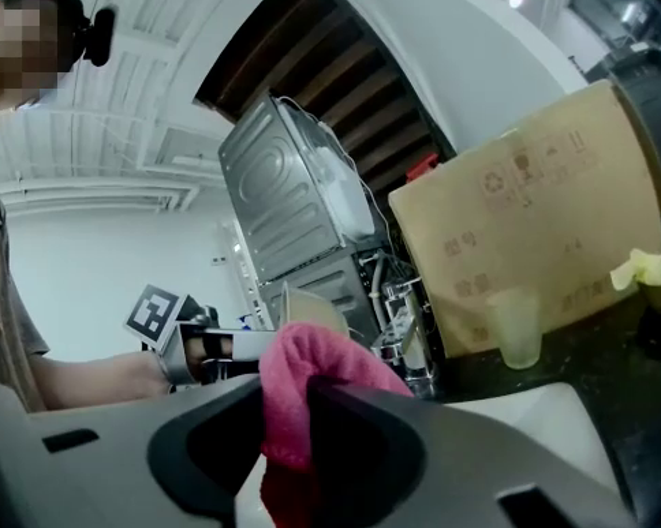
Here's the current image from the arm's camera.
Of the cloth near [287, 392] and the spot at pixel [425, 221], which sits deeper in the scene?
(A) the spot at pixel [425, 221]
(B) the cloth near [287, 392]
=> (A)
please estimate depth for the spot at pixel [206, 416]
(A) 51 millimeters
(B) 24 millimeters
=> (A)
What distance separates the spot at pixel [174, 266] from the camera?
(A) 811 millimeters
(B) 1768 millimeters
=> (B)
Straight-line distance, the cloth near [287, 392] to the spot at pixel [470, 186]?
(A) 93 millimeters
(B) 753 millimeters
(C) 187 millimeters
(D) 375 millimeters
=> (D)
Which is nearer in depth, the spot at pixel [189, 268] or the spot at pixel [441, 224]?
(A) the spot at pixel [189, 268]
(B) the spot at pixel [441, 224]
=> (B)
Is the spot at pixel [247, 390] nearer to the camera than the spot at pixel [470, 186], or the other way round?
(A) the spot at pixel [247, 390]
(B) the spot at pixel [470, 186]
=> (A)
